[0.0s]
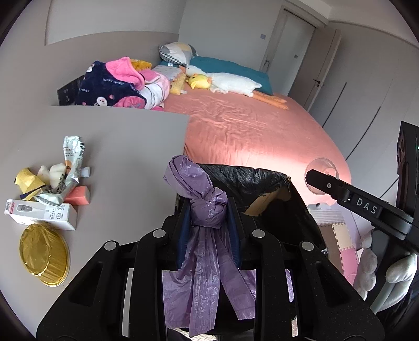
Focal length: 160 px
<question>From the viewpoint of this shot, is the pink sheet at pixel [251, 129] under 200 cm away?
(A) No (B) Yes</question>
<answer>(B)</answer>
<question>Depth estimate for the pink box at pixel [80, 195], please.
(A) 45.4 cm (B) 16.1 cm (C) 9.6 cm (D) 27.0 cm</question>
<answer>(B)</answer>
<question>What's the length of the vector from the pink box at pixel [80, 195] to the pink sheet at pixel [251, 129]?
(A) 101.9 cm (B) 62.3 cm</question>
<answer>(A)</answer>
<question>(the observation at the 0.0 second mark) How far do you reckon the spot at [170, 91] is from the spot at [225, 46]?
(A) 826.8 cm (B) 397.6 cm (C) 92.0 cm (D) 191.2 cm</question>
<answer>(D)</answer>
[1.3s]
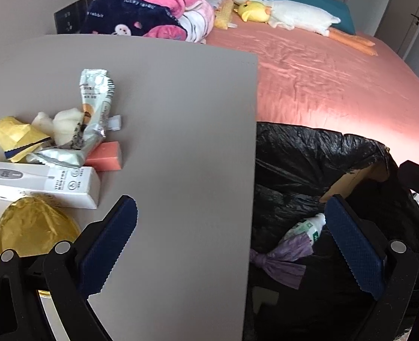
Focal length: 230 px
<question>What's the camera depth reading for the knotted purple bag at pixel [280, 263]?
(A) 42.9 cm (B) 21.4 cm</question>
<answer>(A)</answer>
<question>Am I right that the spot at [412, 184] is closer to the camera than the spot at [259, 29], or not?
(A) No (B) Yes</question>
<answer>(B)</answer>
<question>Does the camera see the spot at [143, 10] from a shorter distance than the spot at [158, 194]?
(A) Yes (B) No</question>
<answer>(B)</answer>
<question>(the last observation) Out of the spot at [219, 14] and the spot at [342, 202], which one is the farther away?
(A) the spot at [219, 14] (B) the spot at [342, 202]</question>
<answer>(A)</answer>
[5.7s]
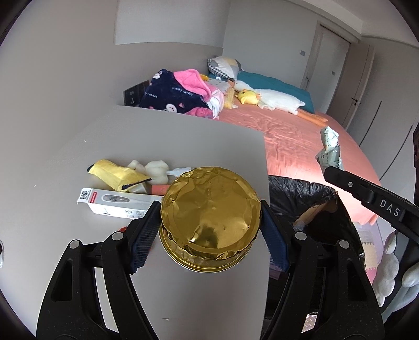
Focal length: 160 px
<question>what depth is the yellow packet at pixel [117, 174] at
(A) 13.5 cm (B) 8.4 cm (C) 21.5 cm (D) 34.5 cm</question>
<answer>(C)</answer>
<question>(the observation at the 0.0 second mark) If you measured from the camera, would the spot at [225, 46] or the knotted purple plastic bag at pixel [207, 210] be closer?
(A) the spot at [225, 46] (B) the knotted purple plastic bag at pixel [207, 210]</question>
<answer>(B)</answer>
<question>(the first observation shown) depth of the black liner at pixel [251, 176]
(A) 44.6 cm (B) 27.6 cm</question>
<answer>(A)</answer>
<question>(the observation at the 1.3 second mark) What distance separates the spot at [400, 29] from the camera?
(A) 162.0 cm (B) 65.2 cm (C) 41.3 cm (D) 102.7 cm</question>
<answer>(A)</answer>
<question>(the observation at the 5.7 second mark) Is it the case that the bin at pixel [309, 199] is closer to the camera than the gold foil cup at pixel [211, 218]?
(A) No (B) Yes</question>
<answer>(A)</answer>
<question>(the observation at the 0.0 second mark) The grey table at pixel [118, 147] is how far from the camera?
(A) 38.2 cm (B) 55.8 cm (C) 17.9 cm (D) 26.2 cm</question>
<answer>(D)</answer>
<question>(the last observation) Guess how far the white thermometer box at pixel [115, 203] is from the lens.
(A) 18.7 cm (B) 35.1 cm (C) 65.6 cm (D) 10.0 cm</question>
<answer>(A)</answer>
